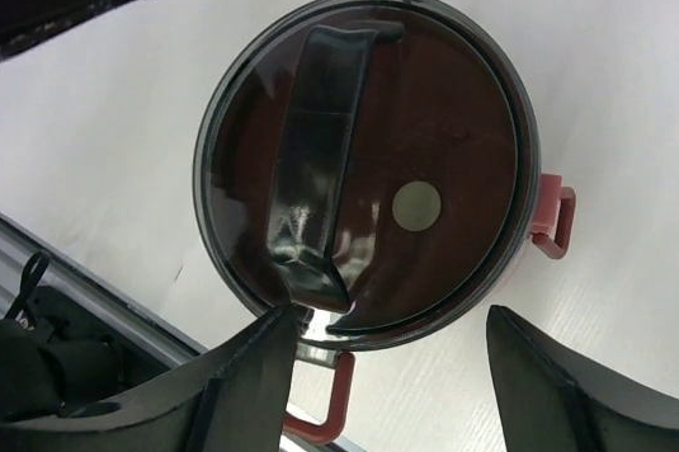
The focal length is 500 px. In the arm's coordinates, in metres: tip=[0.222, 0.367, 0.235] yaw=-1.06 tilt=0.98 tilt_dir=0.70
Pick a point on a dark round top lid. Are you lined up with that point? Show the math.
Dark round top lid: pixel (367, 164)
Spot straight below the gripper: (419, 312)
Gap right in the picture ≈ -0.021 m
Gap up in the picture ≈ 0.057 m
Picture right, in the arm's axes = (cos(yaw), sin(yaw)) = (cos(-1.06), sin(-1.06)) = (0.489, -0.872)
Picture up, in the arm's axes = (-sin(yaw), cos(yaw)) = (0.872, 0.489)
Move = gap right × picture right + gap up × picture up = -0.021 × (0.489, -0.872) + 0.057 × (0.872, 0.489) = (0.039, 0.046) m
New position = tip + move = (0.222, 0.367) + (0.039, 0.046) = (0.261, 0.413) m
Length of the move = √(0.039² + 0.046²) = 0.060 m
Lined up (within 0.02 m)? 0.060 ≥ 0.02, so no
